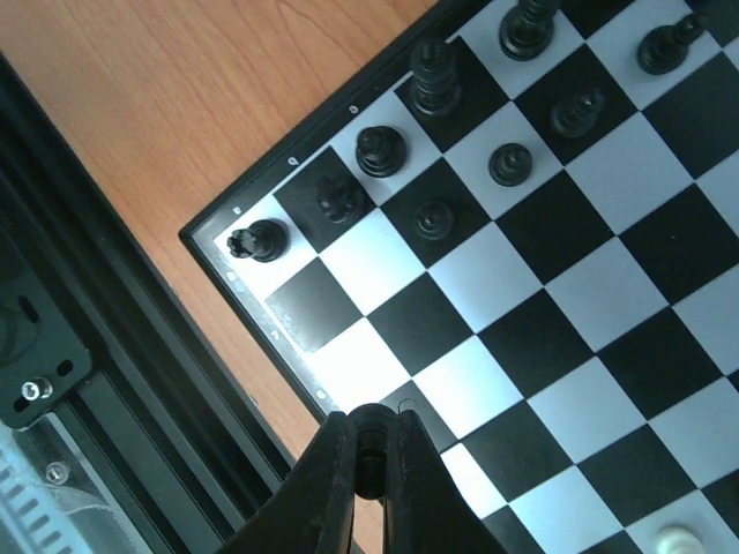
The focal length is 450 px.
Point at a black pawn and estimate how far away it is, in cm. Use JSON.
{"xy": [665, 45], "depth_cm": 14.8}
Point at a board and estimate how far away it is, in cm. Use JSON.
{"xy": [558, 341], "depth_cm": 17.2}
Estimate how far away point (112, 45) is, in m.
0.207
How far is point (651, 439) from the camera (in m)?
0.169
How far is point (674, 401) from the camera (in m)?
0.167
